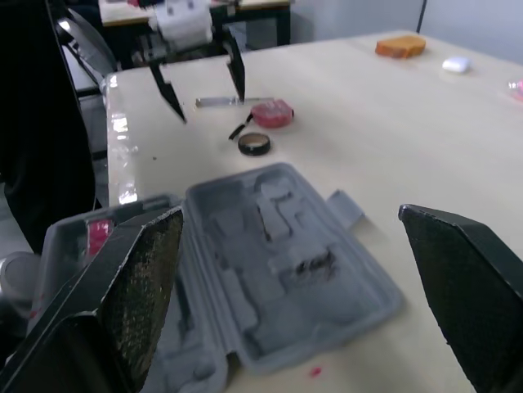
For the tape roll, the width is 4.3 cm.
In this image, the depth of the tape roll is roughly 41.9 cm.
